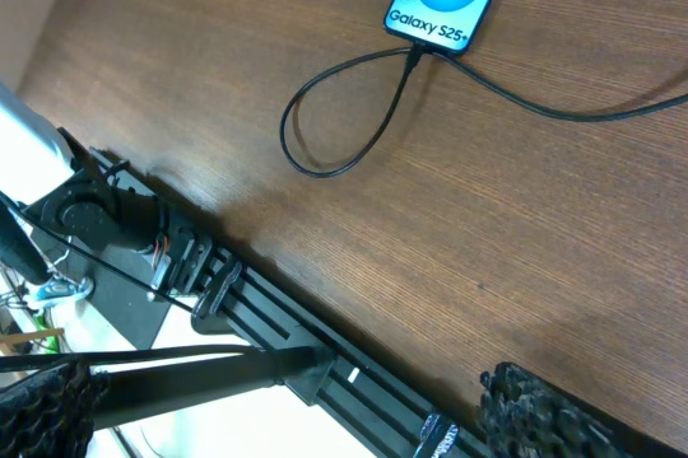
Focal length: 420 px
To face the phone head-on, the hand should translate 12cm to the right and 8cm up.
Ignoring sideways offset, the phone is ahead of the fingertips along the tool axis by 32cm.
